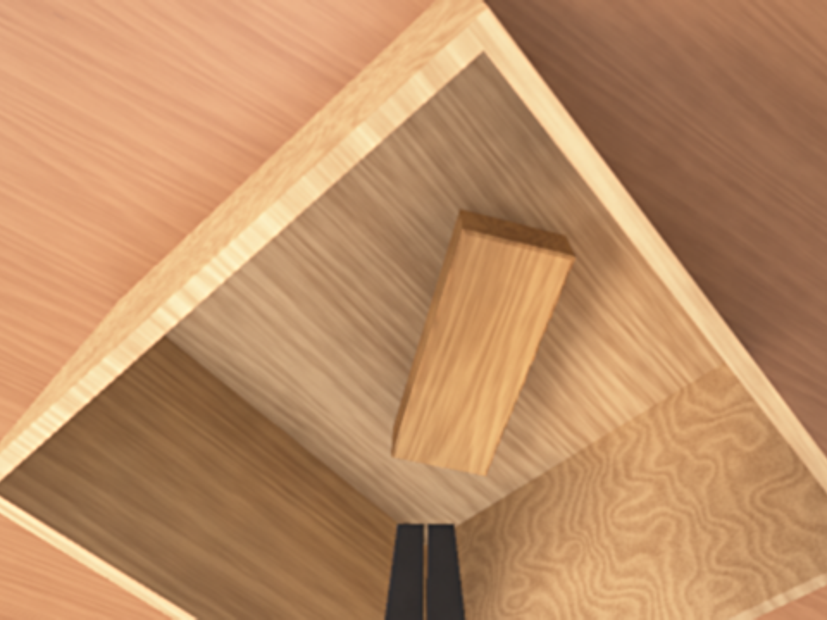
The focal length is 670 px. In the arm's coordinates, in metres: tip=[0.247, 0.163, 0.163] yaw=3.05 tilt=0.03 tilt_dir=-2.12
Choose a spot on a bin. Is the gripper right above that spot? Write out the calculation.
Bin: pixel (323, 359)
Where the gripper would land: (424, 365)
Offset right in the image ≈ -0.033 m
Offset up in the image ≈ -0.009 m
Image right, in the arm's axes = (cos(yaw), sin(yaw)) = (cos(3.05), sin(3.05)) = (-0.996, 0.091)
Image up, in the arm's axes = (-sin(yaw), cos(yaw)) = (-0.091, -0.996)
Move = offset right · image right + offset up · image up = -0.033 · (-0.996, 0.091) + (-0.009) · (-0.091, -0.996) = (0.034, 0.006) m
Target = tip + move = (0.247, 0.163) + (0.034, 0.006) = (0.281, 0.169) m
Distance to move = √(0.034² + 0.006²) = 0.035 m
Lined up (within 0.02 m)? 0.035 ≥ 0.02, so no
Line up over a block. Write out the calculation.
Block: pixel (479, 340)
Where the gripper would land: (424, 365)
Offset right in the image ≈ 0.016 m
Offset up in the image ≈ 0.009 m
Image right, in the arm's axes = (cos(yaw), sin(yaw)) = (cos(3.05), sin(3.05)) = (-0.996, 0.091)
Image up, in the arm's axes = (-sin(yaw), cos(yaw)) = (-0.091, -0.996)
Move = offset right · image right + offset up · image up = 0.016 · (-0.996, 0.091) + 0.009 · (-0.091, -0.996) = (-0.017, -0.008) m
Target = tip + move = (0.247, 0.163) + (-0.017, -0.008) = (0.230, 0.155) m
Distance to move = √((-0.017)² + (-0.008)²) = 0.019 m
Already lined up (within 0.02 m)? 0.019 < 0.02, so yes
